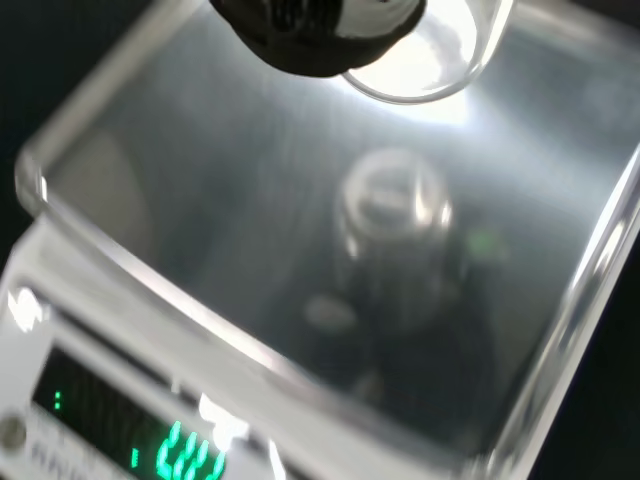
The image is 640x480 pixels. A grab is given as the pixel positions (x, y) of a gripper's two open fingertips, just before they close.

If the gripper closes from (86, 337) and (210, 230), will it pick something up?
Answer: Yes

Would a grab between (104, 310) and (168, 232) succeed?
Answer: Yes

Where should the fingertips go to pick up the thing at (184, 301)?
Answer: [[130, 320], [187, 258]]

